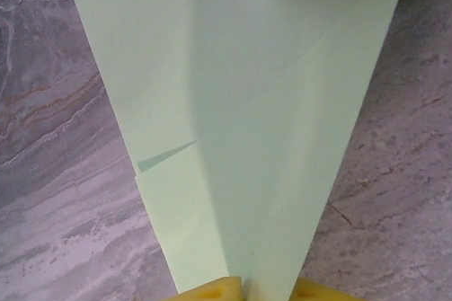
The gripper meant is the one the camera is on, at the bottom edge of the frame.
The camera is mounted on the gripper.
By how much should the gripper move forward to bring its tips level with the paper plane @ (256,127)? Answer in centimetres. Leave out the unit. 3.5
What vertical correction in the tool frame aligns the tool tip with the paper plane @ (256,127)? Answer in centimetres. up: 3.4
